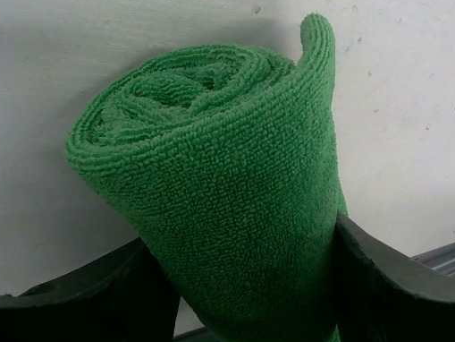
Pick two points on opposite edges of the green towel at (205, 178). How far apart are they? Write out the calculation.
Real size: about 9.2 cm
Endpoints: (197, 47), (215, 332)
Size in the image = sqrt((215 - 197)^2 + (332 - 47)^2) = 286 px
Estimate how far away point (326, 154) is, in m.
0.095
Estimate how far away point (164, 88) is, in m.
0.103
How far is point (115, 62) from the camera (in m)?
0.117
